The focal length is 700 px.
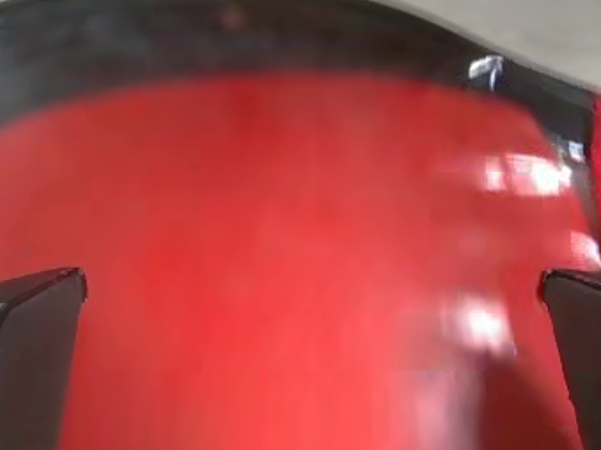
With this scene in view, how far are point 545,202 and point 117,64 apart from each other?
0.303 feet

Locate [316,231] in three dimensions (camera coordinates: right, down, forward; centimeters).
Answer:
(0.3, 0.1, 12.9)

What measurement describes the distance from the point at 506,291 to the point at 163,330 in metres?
0.058

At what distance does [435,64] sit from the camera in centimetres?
15.1

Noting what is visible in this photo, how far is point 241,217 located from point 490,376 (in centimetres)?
5.1

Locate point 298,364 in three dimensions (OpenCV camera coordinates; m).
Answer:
(-0.001, 0.022, 0.110)

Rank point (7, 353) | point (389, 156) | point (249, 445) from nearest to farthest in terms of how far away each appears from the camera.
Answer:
point (7, 353) → point (249, 445) → point (389, 156)

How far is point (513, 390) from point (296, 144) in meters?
0.063

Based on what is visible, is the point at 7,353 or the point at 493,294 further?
the point at 493,294

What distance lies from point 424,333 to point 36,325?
6.2 centimetres

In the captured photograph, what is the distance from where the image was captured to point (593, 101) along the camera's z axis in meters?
0.148

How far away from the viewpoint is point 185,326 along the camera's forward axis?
0.111 meters

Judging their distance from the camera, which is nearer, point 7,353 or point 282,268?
point 7,353

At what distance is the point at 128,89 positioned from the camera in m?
0.148

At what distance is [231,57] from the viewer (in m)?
0.154

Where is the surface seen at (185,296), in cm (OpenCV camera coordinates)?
(-1.9, 1.2, 11.5)

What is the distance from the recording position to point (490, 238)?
13.0cm

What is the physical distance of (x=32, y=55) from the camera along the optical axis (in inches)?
5.68

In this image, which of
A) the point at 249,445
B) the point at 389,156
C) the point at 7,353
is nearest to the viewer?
the point at 7,353

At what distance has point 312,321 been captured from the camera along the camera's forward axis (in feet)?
0.380

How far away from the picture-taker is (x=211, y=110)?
0.479 feet

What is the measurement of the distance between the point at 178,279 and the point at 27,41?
0.217 feet

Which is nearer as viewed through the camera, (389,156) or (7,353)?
(7,353)
